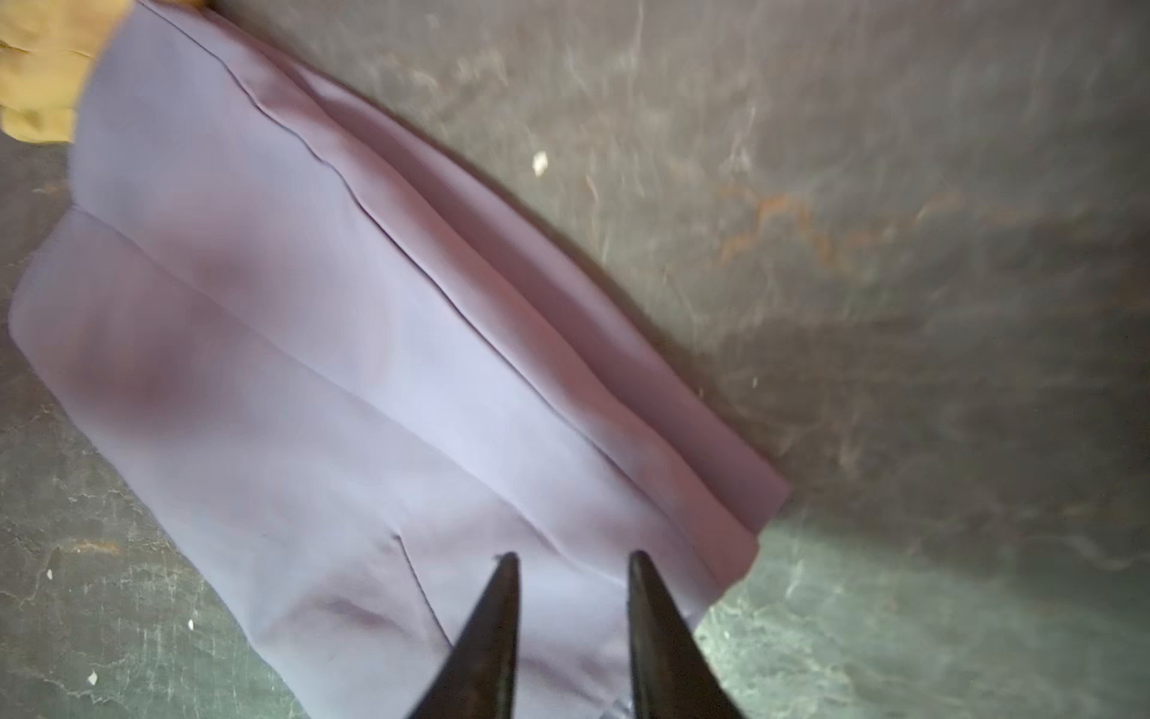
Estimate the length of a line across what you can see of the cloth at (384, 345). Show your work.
Real span: about 23.1 cm
Edge pixels: (177, 545), (519, 216)
Apparent span = sqrt((519 - 177)^2 + (545 - 216)^2) = 475 px
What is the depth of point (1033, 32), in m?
0.122
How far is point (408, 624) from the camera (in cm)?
15.4
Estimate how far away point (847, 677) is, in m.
0.127
